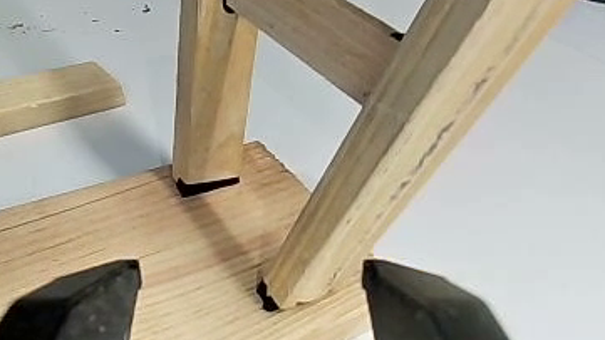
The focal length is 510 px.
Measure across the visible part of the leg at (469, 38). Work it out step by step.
Physical span ≈ 3.1 cm
Edge pixels: (424, 4), (513, 72)
Span in the image = √((513 - 424)² + (72 - 4)²) = 112 px
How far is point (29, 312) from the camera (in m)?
0.07
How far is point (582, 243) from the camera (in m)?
0.29
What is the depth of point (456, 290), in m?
0.08
